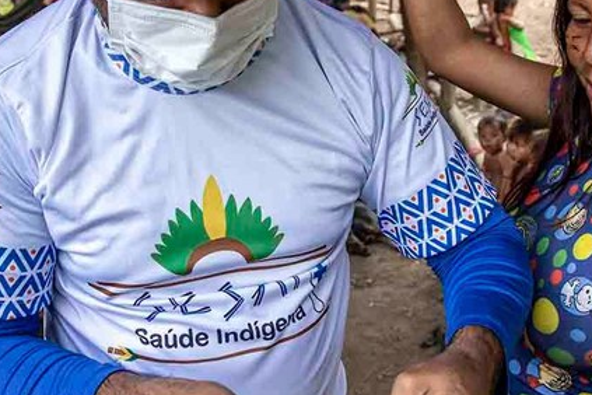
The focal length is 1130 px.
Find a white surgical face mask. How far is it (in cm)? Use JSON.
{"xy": [188, 37], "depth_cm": 100.7}
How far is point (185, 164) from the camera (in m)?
1.067
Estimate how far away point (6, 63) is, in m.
1.036
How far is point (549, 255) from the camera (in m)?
1.208
